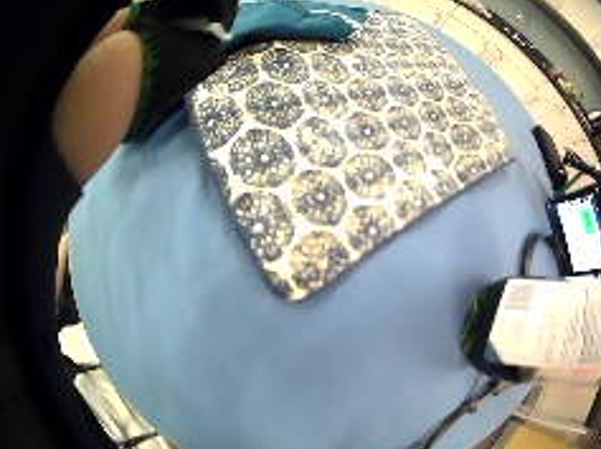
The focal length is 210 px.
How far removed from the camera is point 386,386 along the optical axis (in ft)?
0.196

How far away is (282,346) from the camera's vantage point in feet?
0.217

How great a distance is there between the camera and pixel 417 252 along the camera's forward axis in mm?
75

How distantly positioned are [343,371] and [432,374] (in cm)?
4.1

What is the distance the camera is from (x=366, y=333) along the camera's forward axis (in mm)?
67

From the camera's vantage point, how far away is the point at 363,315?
0.226ft

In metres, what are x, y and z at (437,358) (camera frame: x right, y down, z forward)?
(0.055, 0.058, 0.062)

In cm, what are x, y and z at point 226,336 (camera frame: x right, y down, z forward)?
(-2.9, 4.0, 6.7)

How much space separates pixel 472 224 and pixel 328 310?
0.265ft

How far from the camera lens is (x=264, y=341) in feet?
0.218

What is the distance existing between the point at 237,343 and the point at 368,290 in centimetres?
5.3

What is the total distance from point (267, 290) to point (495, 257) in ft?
0.362

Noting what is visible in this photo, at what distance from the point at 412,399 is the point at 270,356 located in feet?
0.205

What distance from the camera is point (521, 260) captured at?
7.0cm

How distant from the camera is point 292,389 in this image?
0.200 feet

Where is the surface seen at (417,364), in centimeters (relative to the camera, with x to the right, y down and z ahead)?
(4.4, 5.8, 6.2)

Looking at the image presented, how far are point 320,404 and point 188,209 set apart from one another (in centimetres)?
9.1

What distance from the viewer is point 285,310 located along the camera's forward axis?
0.069 m
